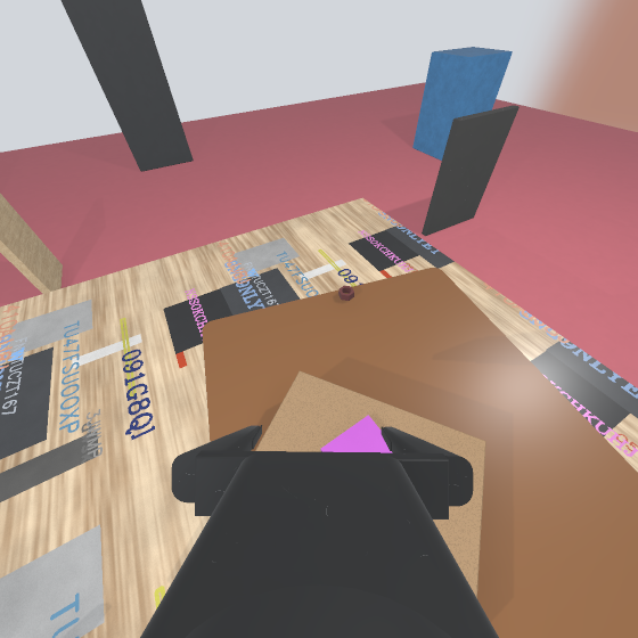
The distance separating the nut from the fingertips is 26.8 centimetres.
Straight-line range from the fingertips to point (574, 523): 23.5 centimetres.
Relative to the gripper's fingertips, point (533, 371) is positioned 23.4 centimetres to the right, 0.6 centimetres up and 16.1 centimetres forward.
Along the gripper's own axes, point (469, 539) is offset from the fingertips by 9.8 centimetres to the right, 8.3 centimetres down and 3.3 centimetres forward.
